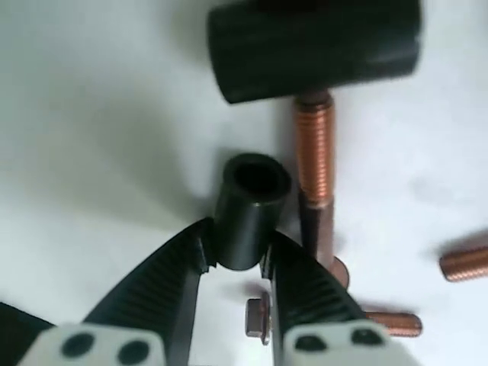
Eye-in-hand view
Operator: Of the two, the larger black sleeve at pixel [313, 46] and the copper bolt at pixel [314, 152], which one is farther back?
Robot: the copper bolt
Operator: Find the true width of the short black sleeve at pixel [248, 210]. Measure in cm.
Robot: 1.9 centimeters
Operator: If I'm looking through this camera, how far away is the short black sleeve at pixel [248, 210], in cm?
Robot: 9.7 centimeters
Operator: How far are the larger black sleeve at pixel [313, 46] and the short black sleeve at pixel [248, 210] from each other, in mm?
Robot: 48 millimeters
